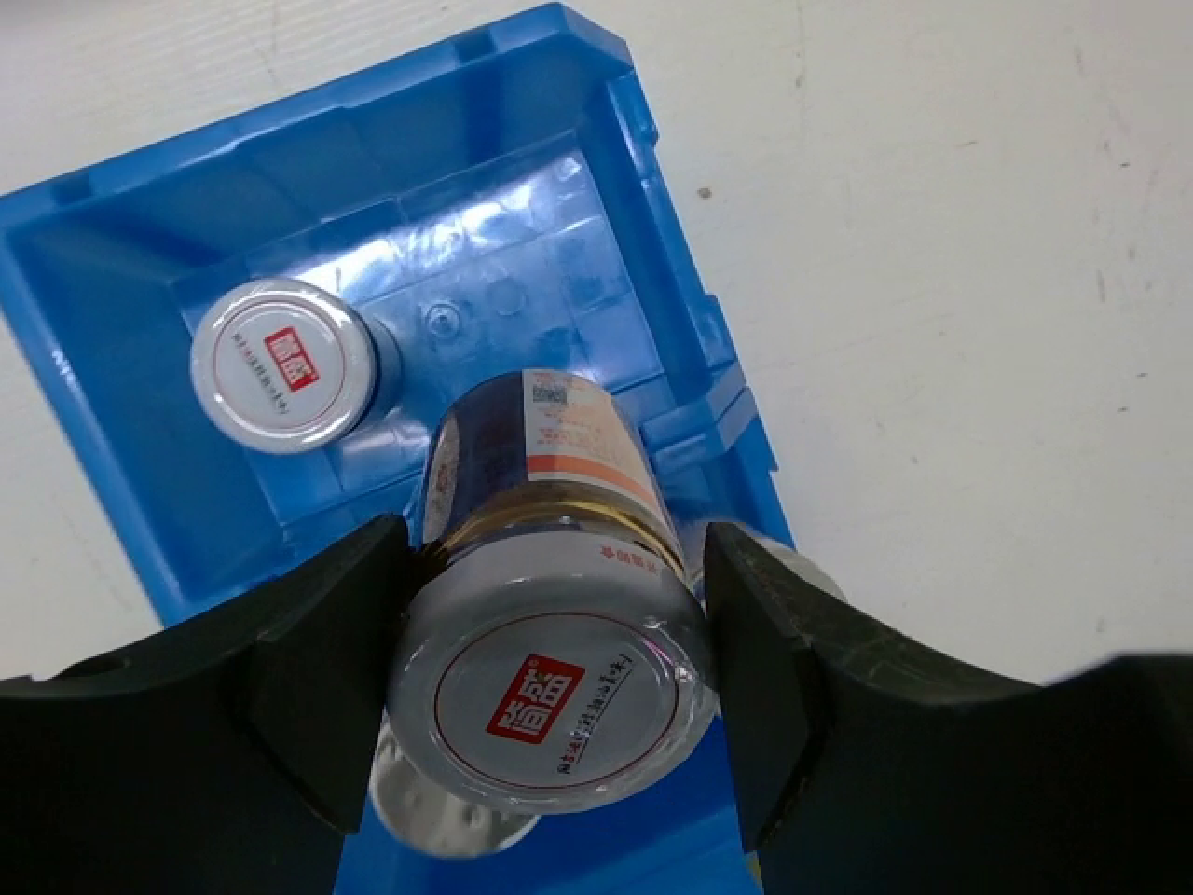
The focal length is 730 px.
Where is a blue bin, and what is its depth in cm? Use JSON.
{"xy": [470, 187], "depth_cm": 34.3}
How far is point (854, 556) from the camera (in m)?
0.392
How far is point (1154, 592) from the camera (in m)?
0.418
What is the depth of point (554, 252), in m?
0.353
